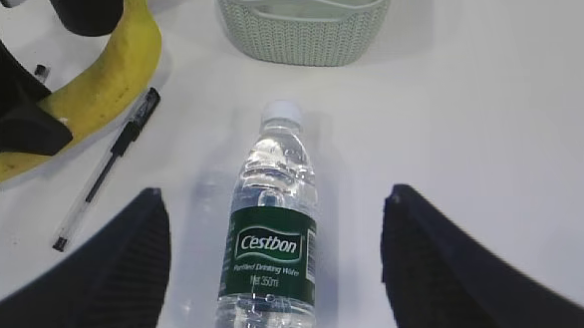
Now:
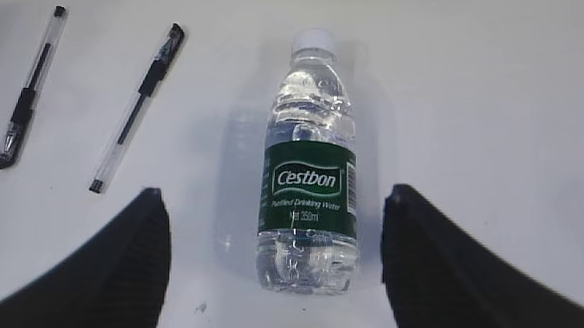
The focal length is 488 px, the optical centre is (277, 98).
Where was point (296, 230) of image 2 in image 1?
[256, 295]
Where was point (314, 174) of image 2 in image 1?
[276, 240]
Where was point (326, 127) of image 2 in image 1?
[290, 194]
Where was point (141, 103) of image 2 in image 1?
[112, 162]
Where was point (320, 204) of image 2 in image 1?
[280, 270]
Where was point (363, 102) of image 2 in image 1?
[326, 171]
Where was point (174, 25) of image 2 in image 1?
[151, 89]
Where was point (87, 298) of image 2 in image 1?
on the gripper
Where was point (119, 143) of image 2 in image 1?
[86, 200]
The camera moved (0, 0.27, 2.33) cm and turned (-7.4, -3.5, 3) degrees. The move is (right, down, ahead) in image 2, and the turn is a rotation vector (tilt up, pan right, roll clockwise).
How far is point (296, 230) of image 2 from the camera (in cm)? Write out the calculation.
Same point in image 1: (256, 295)
Lens distortion: small
With the camera's turn undone = (256, 295) rotated by (7.4, 3.5, -3) degrees = (294, 225)
Parallax in y = 225 − 230 = -5 px, too small to triangulate
Depth by eye ≈ 27.6 cm
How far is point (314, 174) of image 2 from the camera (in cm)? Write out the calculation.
Same point in image 1: (276, 240)
Lens distortion: small
With the camera's turn undone = (276, 240) rotated by (7.4, 3.5, -3) degrees = (311, 173)
Parallax in x = 311 − 314 = -3 px, too small to triangulate
Depth by eye ≈ 28.8 cm
